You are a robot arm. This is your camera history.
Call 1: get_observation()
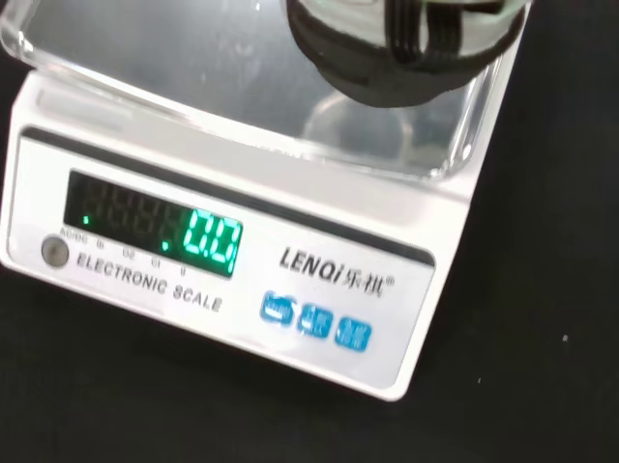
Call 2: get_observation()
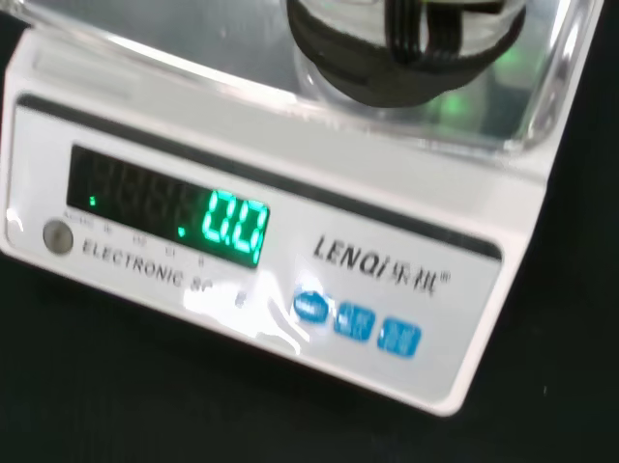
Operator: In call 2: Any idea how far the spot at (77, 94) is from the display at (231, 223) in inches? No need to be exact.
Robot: 3 inches
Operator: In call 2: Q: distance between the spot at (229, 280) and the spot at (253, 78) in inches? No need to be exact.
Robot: 3 inches
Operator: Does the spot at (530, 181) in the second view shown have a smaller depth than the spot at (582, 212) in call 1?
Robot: yes
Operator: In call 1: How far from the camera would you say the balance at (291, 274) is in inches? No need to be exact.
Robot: 9 inches
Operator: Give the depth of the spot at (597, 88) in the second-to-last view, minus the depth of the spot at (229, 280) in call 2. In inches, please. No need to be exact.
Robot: 3 inches
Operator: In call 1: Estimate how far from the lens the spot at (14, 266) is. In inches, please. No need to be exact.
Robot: 10 inches
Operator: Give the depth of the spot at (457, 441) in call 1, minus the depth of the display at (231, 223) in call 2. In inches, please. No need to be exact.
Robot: 2 inches
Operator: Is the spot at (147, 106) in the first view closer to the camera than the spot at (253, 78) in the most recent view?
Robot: no
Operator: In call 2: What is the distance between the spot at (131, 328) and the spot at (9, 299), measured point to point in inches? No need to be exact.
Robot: 2 inches
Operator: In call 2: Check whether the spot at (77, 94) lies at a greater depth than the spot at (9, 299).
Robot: no
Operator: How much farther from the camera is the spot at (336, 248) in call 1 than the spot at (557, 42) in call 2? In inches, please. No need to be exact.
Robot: 2 inches
